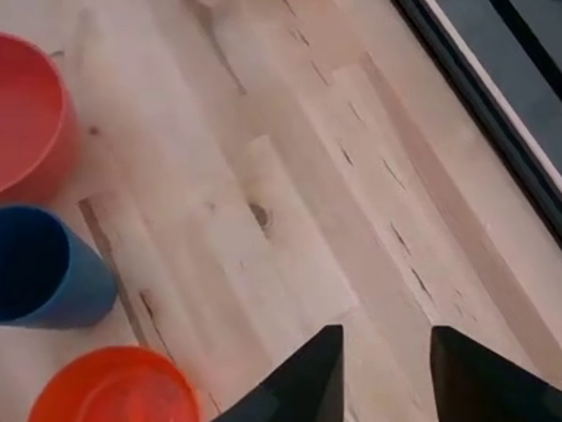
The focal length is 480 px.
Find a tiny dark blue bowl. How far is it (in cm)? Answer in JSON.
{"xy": [28, 279], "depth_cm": 35.0}
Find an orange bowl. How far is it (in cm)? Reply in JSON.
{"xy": [116, 397], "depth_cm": 37.1}
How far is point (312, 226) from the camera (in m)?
0.42
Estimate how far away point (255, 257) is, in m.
0.41
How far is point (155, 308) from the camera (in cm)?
39.3
